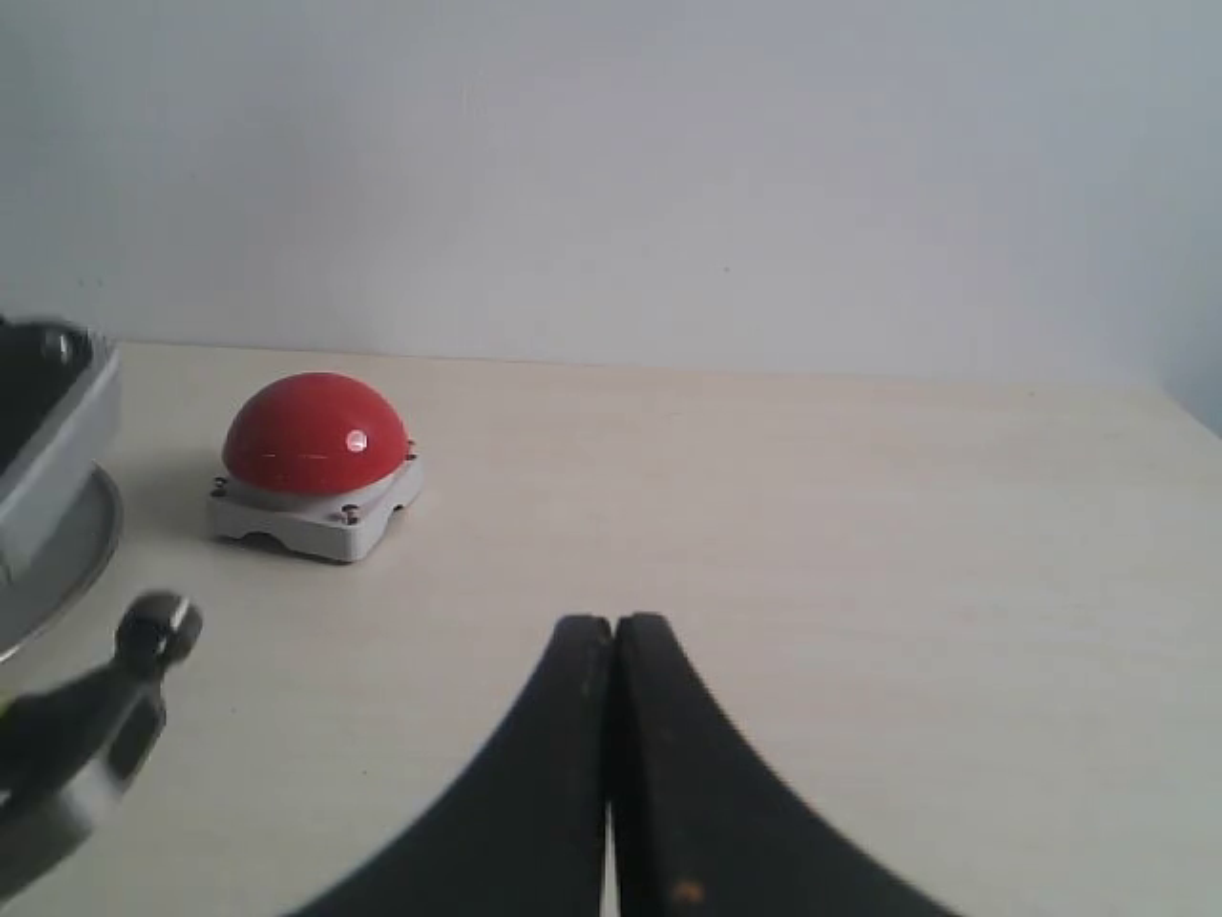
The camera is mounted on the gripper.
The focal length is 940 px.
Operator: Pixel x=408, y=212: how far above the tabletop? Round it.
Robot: Approx. 4 inches
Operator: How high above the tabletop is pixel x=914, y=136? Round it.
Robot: Approx. 7 inches
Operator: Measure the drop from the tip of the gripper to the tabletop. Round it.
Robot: Approx. 8 inches
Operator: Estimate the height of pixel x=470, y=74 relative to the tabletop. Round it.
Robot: Approx. 8 inches
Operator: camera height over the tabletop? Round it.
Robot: Approx. 11 inches
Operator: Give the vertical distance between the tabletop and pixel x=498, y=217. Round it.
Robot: Approx. 4 inches
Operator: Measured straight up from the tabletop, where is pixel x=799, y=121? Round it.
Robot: Approx. 7 inches
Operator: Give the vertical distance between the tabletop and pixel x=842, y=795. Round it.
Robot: Approx. 0 inches
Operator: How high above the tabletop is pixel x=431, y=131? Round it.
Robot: Approx. 6 inches
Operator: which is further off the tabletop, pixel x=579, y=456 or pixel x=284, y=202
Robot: Pixel x=284, y=202
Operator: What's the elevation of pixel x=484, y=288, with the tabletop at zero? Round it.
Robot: Approx. 2 inches
